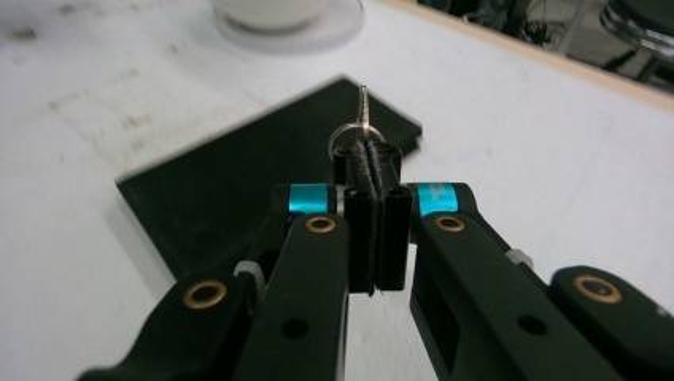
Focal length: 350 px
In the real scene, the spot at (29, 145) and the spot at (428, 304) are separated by 30.6 centimeters, point to point.
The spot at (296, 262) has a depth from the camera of 6.4 centimeters.
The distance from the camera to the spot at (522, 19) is 159.4 centimeters.
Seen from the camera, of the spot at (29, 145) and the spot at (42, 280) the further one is the spot at (29, 145).
